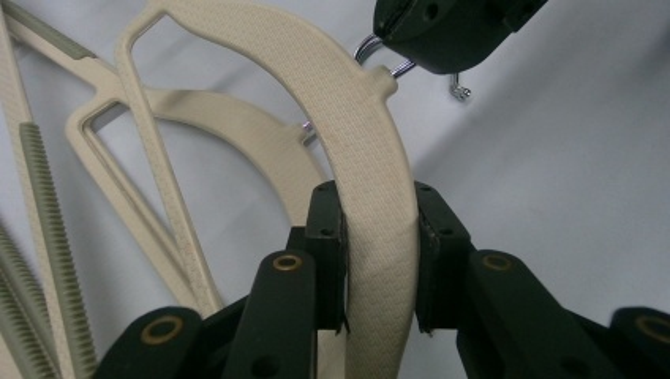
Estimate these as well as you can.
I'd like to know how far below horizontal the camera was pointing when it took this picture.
70°.

